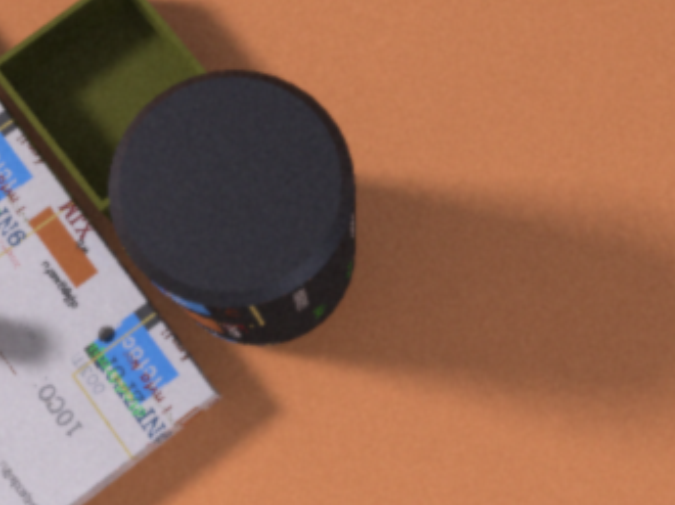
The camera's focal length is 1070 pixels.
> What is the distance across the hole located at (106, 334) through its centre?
7 millimeters
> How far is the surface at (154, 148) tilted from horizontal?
0°
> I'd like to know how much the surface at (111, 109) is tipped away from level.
0°
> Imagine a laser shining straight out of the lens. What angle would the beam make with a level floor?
79°
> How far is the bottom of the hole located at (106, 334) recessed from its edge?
7 millimeters
